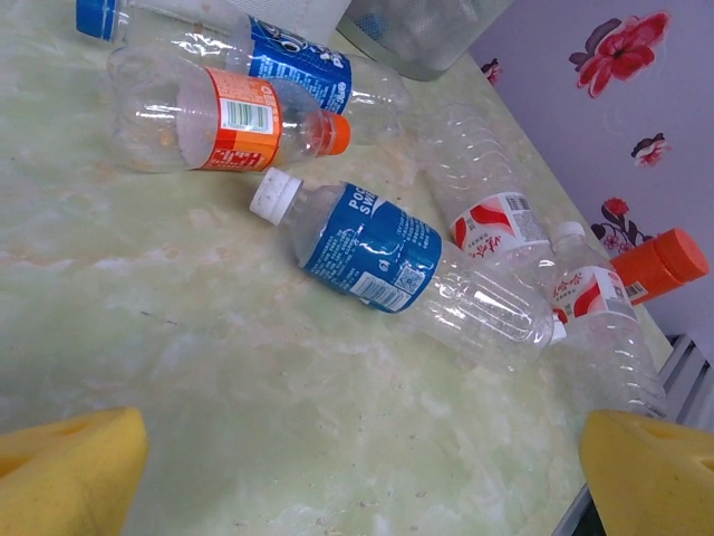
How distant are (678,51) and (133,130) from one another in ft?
2.093

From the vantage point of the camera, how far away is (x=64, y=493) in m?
0.071

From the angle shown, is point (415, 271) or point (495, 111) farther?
point (495, 111)

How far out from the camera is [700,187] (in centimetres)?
55.4

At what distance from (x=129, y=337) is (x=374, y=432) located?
142mm

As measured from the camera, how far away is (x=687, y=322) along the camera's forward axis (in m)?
0.591

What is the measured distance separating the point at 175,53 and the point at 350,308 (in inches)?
7.78

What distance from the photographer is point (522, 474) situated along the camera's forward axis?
0.303 metres

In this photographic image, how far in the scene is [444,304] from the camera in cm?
27.0

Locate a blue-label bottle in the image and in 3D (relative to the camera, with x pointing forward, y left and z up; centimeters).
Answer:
[368,248], at (24.8, -0.7, 1.1)

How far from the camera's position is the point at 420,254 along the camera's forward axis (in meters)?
0.255

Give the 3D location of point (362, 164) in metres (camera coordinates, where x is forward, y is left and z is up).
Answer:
(0.373, -0.004, 0.087)

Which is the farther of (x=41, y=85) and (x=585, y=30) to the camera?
(x=585, y=30)

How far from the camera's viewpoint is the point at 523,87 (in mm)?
679

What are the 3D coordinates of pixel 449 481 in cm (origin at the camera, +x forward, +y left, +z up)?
(26.6, -5.6, -13.1)

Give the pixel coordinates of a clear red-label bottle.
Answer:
[491, 217]

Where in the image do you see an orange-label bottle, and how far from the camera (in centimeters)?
(229, 118), 23.9 centimeters

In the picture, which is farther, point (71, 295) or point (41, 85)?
point (41, 85)

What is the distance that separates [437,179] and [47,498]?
0.383 m

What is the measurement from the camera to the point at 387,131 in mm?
385
